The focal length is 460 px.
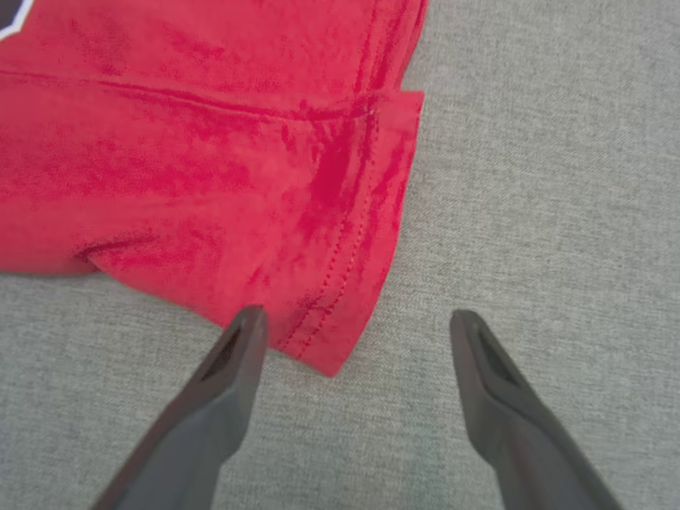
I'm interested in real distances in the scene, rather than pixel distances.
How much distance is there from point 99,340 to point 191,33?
0.365 ft

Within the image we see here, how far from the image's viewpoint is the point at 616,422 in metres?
0.143

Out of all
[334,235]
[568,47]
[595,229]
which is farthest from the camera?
[568,47]

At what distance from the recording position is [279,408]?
142mm

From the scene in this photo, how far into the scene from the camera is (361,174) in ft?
0.467

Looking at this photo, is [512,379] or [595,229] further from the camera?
[595,229]

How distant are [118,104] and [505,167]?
133 millimetres

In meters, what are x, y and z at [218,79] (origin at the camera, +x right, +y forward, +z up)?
(-0.043, 0.163, 0.061)

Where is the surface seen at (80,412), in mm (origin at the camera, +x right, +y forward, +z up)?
(-81, 140, -49)

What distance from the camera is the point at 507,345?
147 millimetres

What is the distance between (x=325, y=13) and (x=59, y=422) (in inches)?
6.61

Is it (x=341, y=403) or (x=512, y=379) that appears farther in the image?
(x=341, y=403)

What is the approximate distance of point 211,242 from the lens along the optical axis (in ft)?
0.470

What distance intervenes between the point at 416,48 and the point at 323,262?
0.095 meters

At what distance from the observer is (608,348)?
14.9 cm

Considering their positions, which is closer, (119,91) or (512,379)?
(512,379)

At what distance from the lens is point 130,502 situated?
0.193ft

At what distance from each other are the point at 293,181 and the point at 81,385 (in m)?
0.093

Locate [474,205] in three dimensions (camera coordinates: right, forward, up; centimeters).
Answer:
(4.6, 15.9, 1.7)

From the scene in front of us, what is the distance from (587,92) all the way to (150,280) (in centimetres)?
17.1

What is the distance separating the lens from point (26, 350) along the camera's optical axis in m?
0.143

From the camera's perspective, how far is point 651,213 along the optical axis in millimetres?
162

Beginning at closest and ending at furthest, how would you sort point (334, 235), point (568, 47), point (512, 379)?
point (512, 379) < point (334, 235) < point (568, 47)
